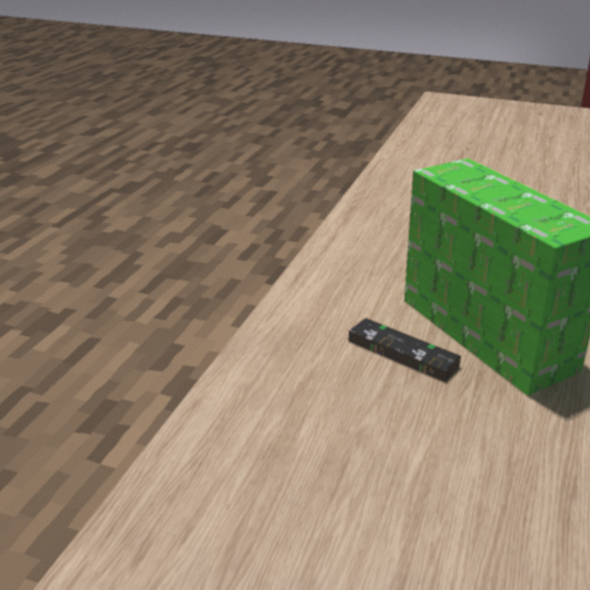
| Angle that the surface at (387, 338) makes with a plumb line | 90 deg |
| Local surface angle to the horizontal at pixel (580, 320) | 90 deg |
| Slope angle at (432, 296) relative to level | 90 deg |
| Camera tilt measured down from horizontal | 31 deg |
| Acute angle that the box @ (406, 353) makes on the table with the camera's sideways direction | 39 deg |
